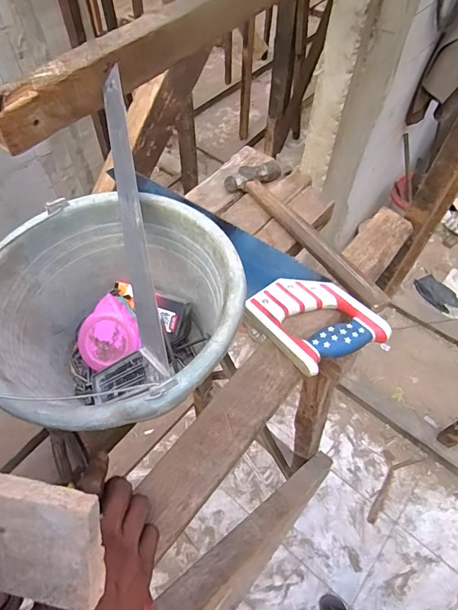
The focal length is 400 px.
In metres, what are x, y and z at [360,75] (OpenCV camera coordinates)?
(0.395, -0.690, 1.186)

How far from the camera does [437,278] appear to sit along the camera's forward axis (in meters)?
2.373

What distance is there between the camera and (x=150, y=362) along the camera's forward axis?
35.1 cm

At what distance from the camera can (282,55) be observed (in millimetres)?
1771

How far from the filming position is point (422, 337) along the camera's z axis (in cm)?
215.3

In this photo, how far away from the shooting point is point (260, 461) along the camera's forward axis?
5.944ft

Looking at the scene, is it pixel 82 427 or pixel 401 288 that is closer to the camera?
pixel 82 427

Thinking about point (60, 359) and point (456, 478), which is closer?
point (60, 359)

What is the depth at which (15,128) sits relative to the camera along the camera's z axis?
396 mm

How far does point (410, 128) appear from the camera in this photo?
6.827 ft

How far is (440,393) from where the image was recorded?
2.010 metres

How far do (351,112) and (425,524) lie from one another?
168.4 cm

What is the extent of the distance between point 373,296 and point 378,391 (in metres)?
1.663

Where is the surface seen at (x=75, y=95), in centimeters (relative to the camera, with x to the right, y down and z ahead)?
(-16.8, -22.9, 43.2)

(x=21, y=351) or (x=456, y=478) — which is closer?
(x=21, y=351)

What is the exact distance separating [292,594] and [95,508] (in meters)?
1.724

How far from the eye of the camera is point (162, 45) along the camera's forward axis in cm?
49.0

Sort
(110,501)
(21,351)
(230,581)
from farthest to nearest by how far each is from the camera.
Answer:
(230,581) → (21,351) → (110,501)

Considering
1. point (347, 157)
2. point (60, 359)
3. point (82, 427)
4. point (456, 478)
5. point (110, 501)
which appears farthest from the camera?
point (456, 478)

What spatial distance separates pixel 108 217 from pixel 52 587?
12.86 inches

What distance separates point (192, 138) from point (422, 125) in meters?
1.360

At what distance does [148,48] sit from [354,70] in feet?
2.986

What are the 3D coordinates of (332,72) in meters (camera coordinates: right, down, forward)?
(0.317, -0.709, 1.206)
